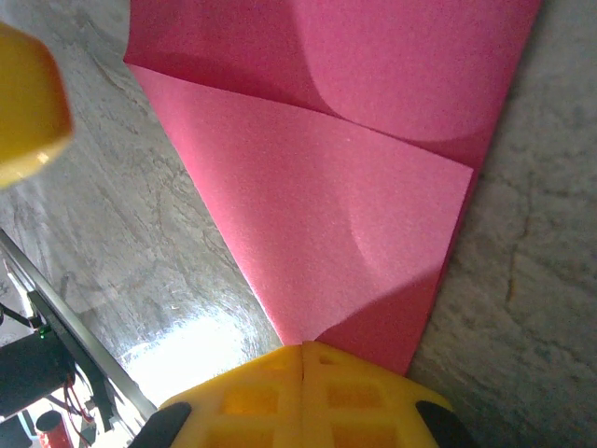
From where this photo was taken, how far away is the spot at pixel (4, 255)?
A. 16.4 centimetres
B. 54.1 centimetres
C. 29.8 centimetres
B.
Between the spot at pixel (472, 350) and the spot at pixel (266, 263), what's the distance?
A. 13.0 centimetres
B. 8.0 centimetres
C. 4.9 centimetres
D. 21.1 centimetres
C.
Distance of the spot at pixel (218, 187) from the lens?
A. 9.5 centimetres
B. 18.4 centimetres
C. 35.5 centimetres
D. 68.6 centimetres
A.
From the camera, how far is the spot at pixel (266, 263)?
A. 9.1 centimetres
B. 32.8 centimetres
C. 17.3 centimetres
A.
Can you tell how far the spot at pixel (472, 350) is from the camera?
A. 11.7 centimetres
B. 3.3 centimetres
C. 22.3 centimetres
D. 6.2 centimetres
D.
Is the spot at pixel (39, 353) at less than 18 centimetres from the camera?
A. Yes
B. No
B.
